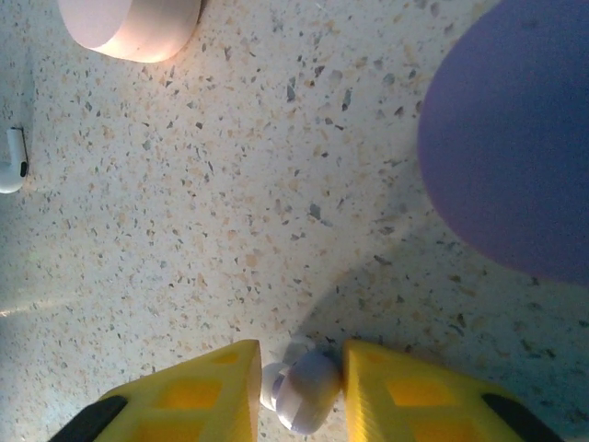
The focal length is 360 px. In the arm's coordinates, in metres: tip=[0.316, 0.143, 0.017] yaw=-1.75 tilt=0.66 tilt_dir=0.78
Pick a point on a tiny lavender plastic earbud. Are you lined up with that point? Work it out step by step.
Tiny lavender plastic earbud: pixel (308, 391)
Where the gripper would land if lowered vertically: (301, 358)
Offset right in the image ~ 0.004 m
Offset up in the image ~ -0.006 m
Image right, in the arm's axes = (cos(yaw), sin(yaw)) = (cos(-1.75), sin(-1.75)) = (-0.178, -0.984)
Image up, in the arm's axes = (-sin(yaw), cos(yaw)) = (0.984, -0.178)
Move = offset right * image right + offset up * image up = 0.004 * (-0.178, -0.984) + (-0.006) * (0.984, -0.178) = (-0.007, -0.003) m
New position = tip + move = (0.316, 0.143) + (-0.007, -0.003) = (0.309, 0.140) m
Distance to move = sqrt((-0.007)**2 + (-0.003)**2) = 0.008 m
Lined up (within 0.02 m)? 0.008 < 0.02, so yes
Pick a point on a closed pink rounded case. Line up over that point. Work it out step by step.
Closed pink rounded case: pixel (130, 22)
Where the gripper would land if lowered vertically: (301, 358)
Offset right in the image ~ -0.040 m
Offset up in the image ~ 0.086 m
Image right, in the arm's axes = (cos(yaw), sin(yaw)) = (cos(-1.75), sin(-1.75)) = (-0.178, -0.984)
Image up, in the arm's axes = (-sin(yaw), cos(yaw)) = (0.984, -0.178)
Move = offset right * image right + offset up * image up = -0.040 * (-0.178, -0.984) + 0.086 * (0.984, -0.178) = (0.092, 0.024) m
New position = tip + move = (0.316, 0.143) + (0.092, 0.024) = (0.408, 0.167) m
Distance to move = sqrt(0.092**2 + 0.024**2) = 0.095 m
Lined up before moving (within 0.02 m)? 0.095 >= 0.02, so no
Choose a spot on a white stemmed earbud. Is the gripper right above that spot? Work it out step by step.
White stemmed earbud: pixel (11, 161)
Where the gripper would land if lowered vertically: (301, 358)
Offset right in the image ~ -0.168 m
Offset up in the image ~ 0.059 m
Image right, in the arm's axes = (cos(yaw), sin(yaw)) = (cos(-1.75), sin(-1.75)) = (-0.178, -0.984)
Image up, in the arm's axes = (-sin(yaw), cos(yaw)) = (0.984, -0.178)
Move = offset right * image right + offset up * image up = -0.168 * (-0.178, -0.984) + 0.059 * (0.984, -0.178) = (0.088, 0.155) m
New position = tip + move = (0.316, 0.143) + (0.088, 0.155) = (0.404, 0.298) m
Distance to move = sqrt(0.088**2 + 0.155**2) = 0.178 m
Lined up (within 0.02 m)? 0.178 >= 0.02, so no
